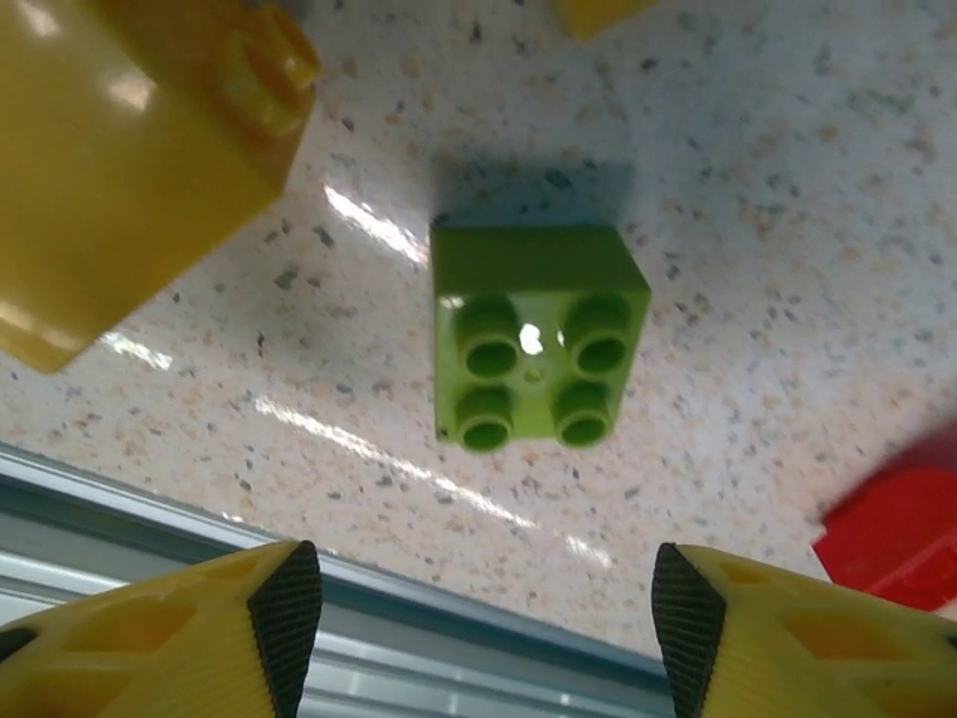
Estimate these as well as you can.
**Which is nearer to bumping into the bottom border of the picture: the yellow lego @ (154, 118) or the green brick @ (540, 307)?**
the green brick

**To carry something from the yellow lego @ (154, 118) over to the green brick @ (540, 307), which direction in the camera image does the arm travel, right or left?**
right

**If the hand sits mid-frame, which side of it, left or right, has more room to spare because of the yellow lego @ (154, 118)?**
right

**A scan reads the image's pixels row by row starting from the bottom. Which does it reach first, the yellow lego @ (154, 118) or the green brick @ (540, 307)?**
the green brick

